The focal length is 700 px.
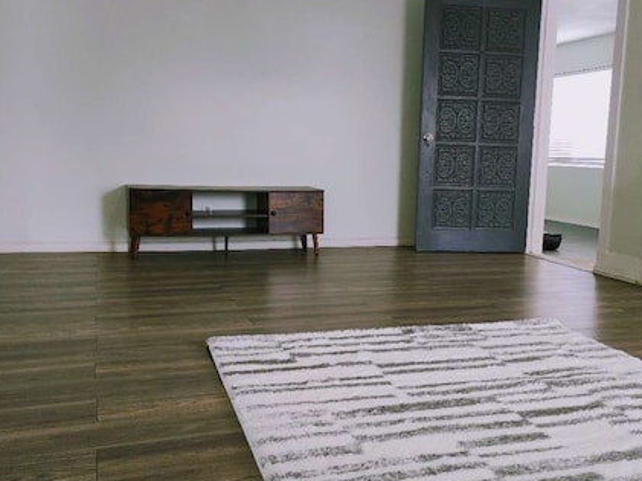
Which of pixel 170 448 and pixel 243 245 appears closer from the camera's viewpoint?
pixel 170 448

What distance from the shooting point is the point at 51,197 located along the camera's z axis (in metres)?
5.28

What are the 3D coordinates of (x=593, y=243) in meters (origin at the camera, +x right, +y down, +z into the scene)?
(2.73, 0.03, 6.80)

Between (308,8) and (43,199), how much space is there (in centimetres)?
246

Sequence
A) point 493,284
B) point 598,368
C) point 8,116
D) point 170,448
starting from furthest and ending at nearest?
point 8,116
point 493,284
point 598,368
point 170,448

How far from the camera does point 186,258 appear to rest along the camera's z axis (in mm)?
5174

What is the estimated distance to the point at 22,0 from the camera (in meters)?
5.08

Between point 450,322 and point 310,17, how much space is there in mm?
3208

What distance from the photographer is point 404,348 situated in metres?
2.85

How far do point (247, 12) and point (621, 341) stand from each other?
380cm

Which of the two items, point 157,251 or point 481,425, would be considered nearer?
point 481,425

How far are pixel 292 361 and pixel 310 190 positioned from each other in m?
2.79

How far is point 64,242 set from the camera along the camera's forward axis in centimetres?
532

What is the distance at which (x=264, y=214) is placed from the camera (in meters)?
5.32

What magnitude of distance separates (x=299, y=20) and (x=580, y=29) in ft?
13.3

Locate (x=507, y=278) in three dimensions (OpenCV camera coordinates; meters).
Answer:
(1.23, 0.25, 4.52)

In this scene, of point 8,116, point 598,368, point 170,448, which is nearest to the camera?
point 170,448

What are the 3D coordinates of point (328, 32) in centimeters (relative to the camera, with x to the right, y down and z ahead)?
(7, -166, 566)

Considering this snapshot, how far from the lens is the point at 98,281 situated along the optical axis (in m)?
4.25

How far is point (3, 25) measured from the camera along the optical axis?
16.6 feet

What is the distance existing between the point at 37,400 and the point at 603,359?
205 centimetres

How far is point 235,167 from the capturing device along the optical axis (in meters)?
5.56
